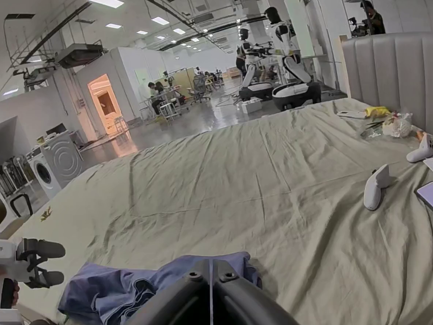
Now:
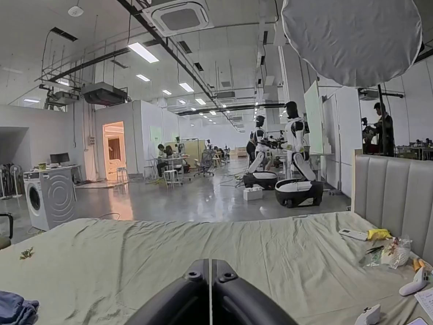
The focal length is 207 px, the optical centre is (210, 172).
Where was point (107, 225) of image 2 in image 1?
[114, 163]
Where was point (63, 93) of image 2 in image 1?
[39, 69]
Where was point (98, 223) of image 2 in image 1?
[106, 165]
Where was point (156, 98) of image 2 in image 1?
[133, 41]
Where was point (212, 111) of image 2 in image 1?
[194, 38]
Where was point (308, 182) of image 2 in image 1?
[304, 84]
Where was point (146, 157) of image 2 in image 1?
[139, 100]
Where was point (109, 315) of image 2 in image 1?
[125, 229]
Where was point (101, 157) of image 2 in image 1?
[95, 115]
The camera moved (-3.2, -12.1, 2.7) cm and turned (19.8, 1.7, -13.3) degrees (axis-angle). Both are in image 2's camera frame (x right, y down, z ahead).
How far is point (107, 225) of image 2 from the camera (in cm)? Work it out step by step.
In image 1: (114, 163)
Lens distortion: too large to triangulate
Depth ≈ 123.2 cm
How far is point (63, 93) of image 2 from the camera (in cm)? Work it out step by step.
In image 1: (39, 69)
Lens distortion: too large to triangulate
Depth ≈ 626.0 cm
